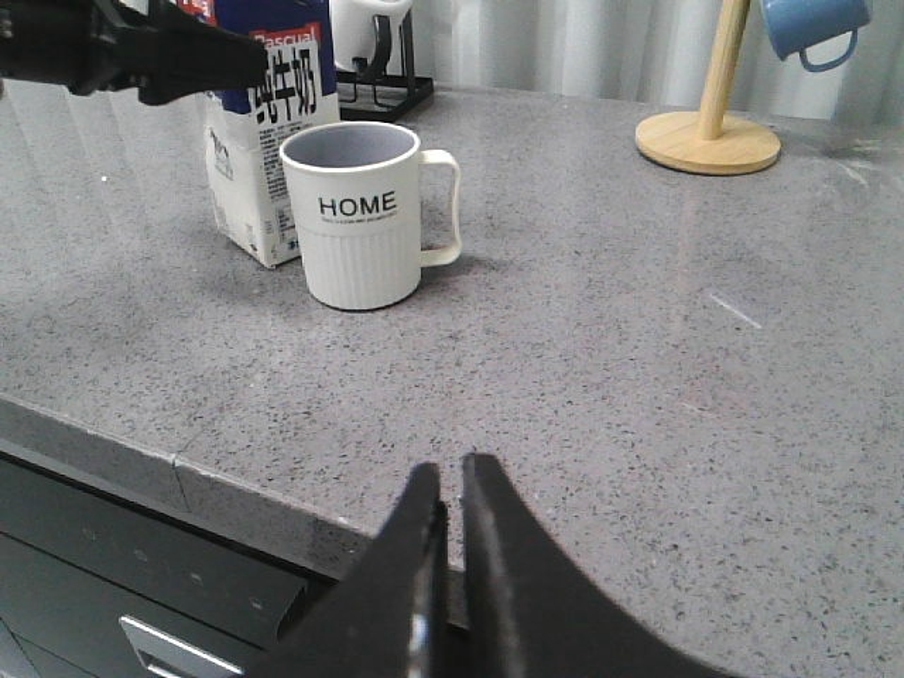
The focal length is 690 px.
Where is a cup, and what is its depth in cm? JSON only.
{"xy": [363, 211], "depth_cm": 36.8}
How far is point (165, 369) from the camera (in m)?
0.379
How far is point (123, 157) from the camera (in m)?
0.680
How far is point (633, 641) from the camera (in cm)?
6.4
